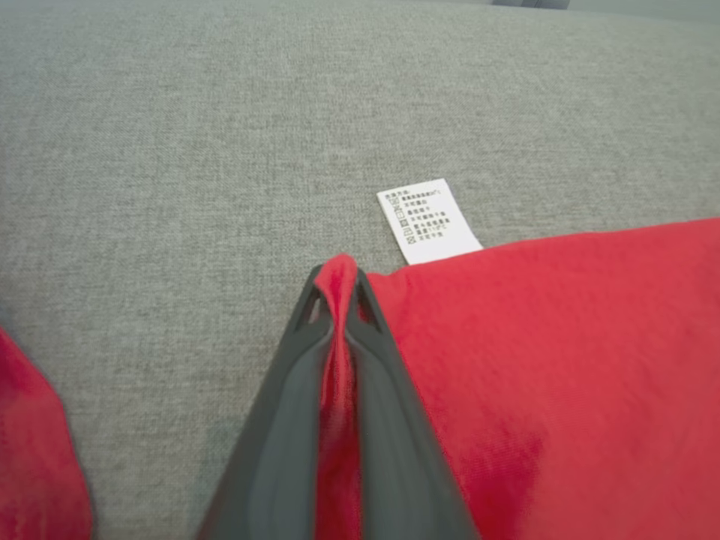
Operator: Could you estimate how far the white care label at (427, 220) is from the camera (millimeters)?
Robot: 122 mm
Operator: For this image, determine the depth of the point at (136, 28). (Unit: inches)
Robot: 6.2 in
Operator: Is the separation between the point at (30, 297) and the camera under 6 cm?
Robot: No
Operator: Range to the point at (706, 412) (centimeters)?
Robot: 10.3 cm
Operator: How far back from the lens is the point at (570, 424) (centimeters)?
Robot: 9.7 cm
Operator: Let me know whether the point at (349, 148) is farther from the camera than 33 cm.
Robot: No
